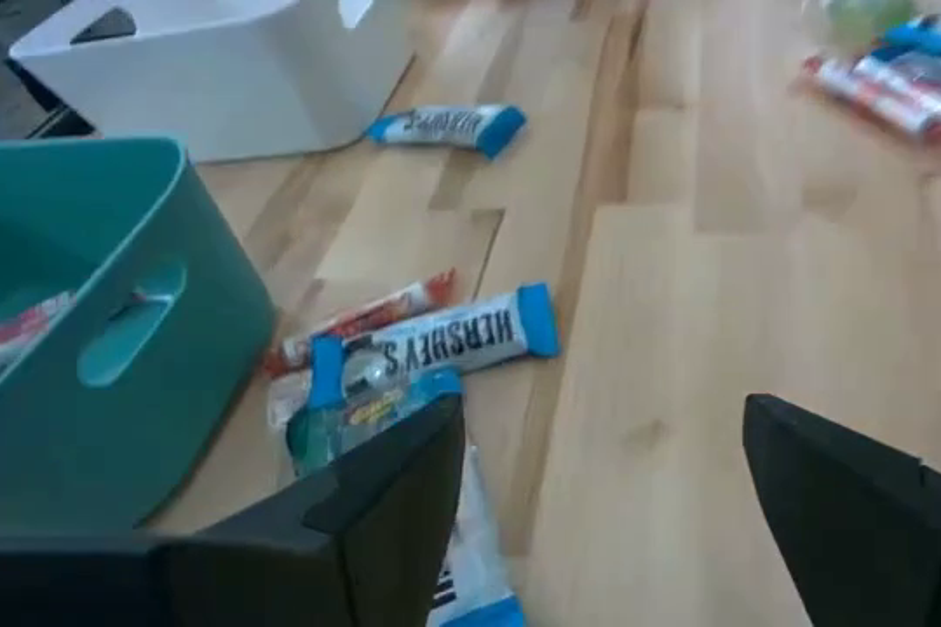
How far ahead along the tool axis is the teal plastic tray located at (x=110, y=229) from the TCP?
Around 15.8 centimeters.

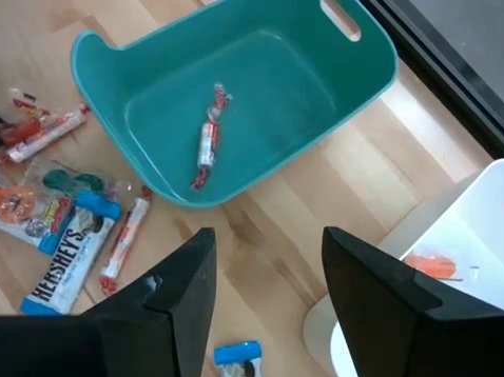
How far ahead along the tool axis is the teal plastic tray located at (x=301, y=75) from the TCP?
Around 23.9 centimeters.

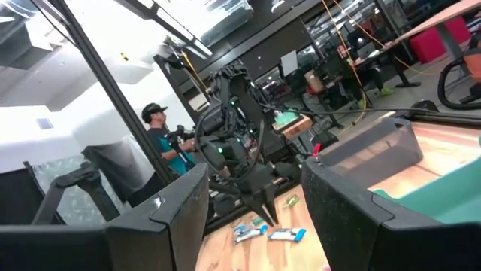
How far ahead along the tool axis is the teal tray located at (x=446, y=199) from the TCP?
Around 18.7 centimeters.

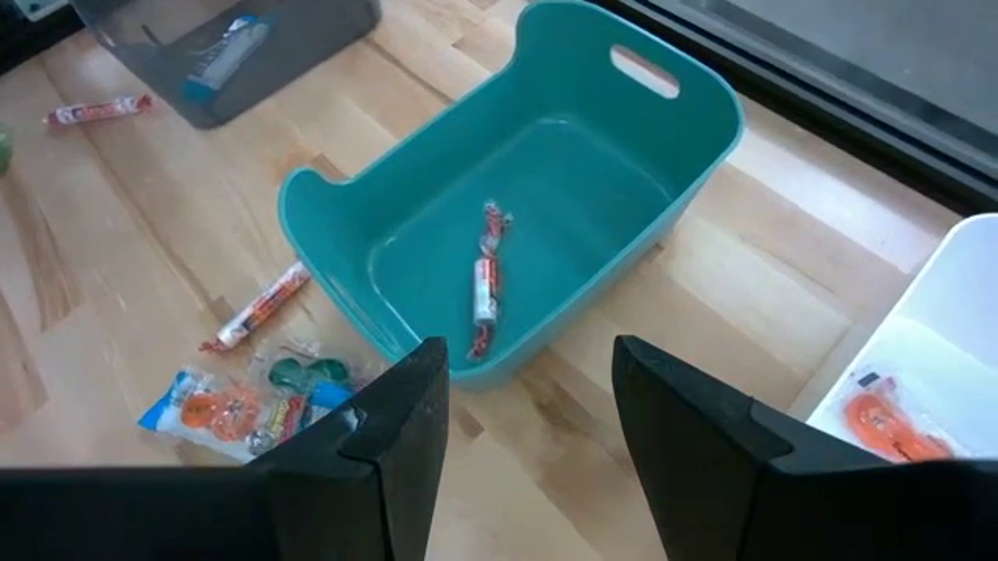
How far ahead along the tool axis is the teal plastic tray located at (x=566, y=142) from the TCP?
Around 24.3 centimeters.

